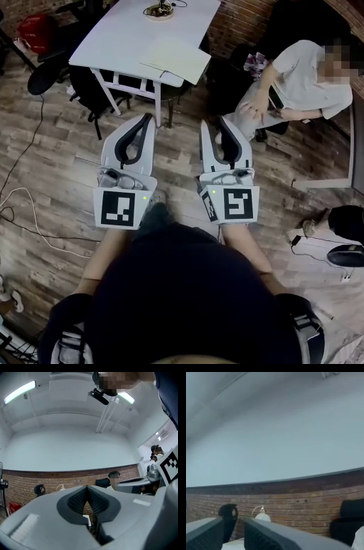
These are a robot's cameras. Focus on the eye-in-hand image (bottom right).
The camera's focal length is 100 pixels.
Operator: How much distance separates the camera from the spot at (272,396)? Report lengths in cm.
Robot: About 166.3 centimetres.
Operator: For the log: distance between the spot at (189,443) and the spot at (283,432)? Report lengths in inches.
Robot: Approximately 117.2 inches.
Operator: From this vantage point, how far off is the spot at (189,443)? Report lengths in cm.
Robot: About 249.8 centimetres.
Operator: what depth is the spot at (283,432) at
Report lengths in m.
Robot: Roughly 1.346 metres from the viewpoint.
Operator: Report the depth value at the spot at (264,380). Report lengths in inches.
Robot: It's about 65.1 inches away.
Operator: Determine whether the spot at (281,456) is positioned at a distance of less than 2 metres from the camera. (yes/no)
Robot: Yes
